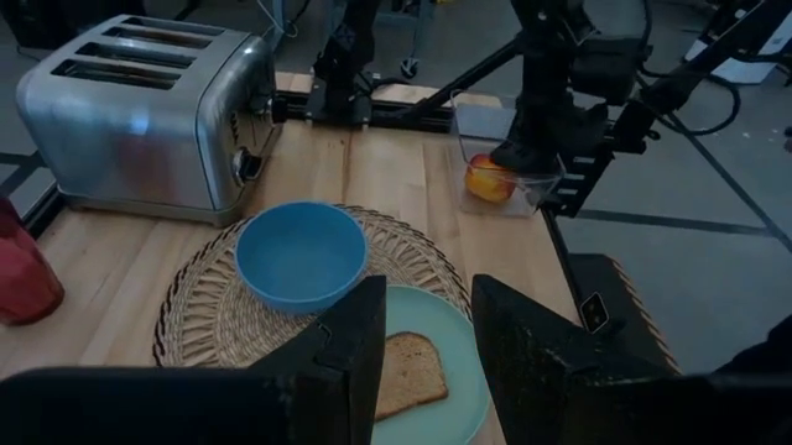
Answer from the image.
Prompt: Is the separation between the toast slice and the tool tip below 60 cm?
Response: Yes.

Prompt: Need the left-right offset of the blue bowl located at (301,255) wrt the fingertips. [cm] Tell me briefly.
Response: Probably 13.7 cm to the left.

Prompt: What translation, sideways and vertical only, points the jaws at the teal plate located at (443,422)? [cm] Reply in plain English.
Response: 3.5 cm to the right and 27.3 cm down in the tool frame.

Prompt: What forward distance along the gripper's pointing direction separates the fingertips from the blue bowl? [cm] Tell me briefly.
Response: It's 37.8 cm.

Prompt: How far is it, along the gripper's heading, from the fingertips to the teal plate? [cm] Tell me briefly.
Response: 21.9 cm in the pointing direction.

